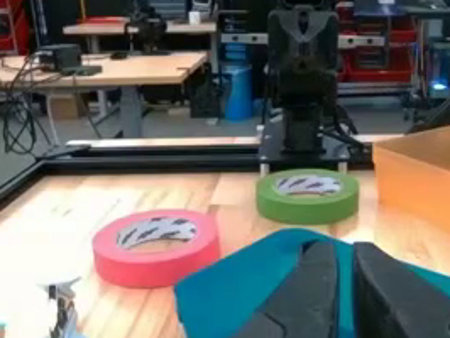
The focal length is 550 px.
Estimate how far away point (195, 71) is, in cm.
217.8
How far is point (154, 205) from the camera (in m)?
0.654
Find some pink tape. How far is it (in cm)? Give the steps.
Location: (129, 269)
Edge pixels: (93, 248), (219, 248)
Span in the image = 219 - 93 = 126 px
Physical span: about 11.2 cm
Distance from the camera = focal length * physical span / span in the image = 550 * 11.2 / 126 = 48.9 cm
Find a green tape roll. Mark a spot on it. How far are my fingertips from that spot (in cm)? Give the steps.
Where the fingertips would meet: at (347, 272), depth: about 11.0 cm
Green tape roll: at (320, 210), depth: about 59.1 cm
Ahead = object depth - fingertip depth = 59.1 - 11.0 = 48.1 cm
Right of the fingertips: about 1.5 cm
Down from the fingertips: about 1.8 cm
Straight-line distance = sqrt(ahead^2 + right^2 + down^2) = sqrt(48.1^2 + 1.5^2 + 1.8^2) = 48.2 cm
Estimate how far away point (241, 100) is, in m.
3.710
